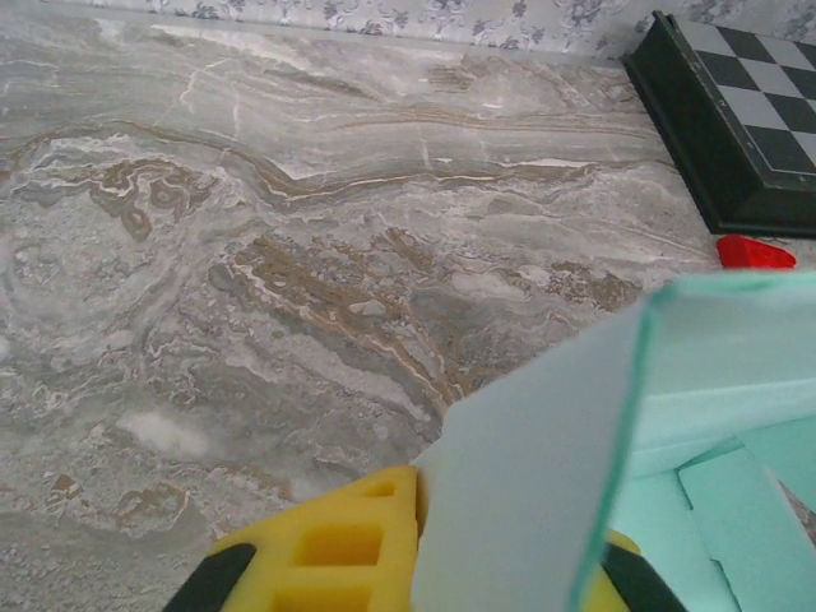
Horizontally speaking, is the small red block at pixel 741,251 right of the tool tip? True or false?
true

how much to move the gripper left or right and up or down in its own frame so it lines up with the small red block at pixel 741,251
The gripper should go 190 millimeters right and 26 millimeters down.

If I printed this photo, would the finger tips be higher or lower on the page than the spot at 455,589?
In the photo, the finger tips appear higher than the spot at 455,589.

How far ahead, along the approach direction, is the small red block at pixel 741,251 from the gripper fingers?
213 millimeters or so.

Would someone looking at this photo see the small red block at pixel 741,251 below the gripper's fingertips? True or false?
False.

